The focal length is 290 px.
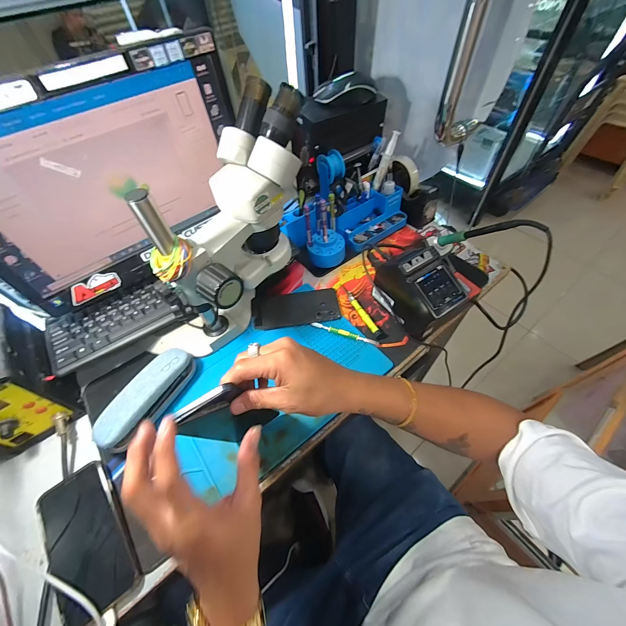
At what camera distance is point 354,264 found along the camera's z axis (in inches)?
23.46

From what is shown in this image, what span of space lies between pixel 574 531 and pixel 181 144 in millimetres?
602

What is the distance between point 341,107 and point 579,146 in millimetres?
1946

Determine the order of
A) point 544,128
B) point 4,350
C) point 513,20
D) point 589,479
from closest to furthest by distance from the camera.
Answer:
point 589,479, point 4,350, point 513,20, point 544,128

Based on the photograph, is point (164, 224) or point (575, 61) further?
point (575, 61)

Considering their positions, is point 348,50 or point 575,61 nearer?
point 348,50

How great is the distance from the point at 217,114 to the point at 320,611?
715 millimetres

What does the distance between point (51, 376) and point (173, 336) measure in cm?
16.3

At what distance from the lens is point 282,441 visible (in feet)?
1.316

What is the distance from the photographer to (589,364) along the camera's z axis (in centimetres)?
106.2

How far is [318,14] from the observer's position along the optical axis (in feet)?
1.671

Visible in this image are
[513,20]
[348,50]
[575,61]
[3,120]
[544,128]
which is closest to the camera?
[3,120]

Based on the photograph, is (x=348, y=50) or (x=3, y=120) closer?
(x=3, y=120)

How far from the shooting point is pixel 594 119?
1530 mm

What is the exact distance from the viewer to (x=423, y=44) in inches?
21.22

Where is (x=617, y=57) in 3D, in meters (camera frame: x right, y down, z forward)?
(1.291, -1.083, 1.229)

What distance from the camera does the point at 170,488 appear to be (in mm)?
215

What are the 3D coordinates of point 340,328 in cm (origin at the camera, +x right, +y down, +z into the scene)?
(4.9, 2.8, 50.4)

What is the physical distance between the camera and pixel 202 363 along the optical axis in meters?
0.478

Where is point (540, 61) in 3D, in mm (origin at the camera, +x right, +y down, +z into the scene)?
(892, -983, 1135)

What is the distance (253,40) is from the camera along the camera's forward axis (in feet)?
2.836

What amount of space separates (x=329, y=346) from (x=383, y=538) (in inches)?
12.04

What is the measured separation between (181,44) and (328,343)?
1.441ft
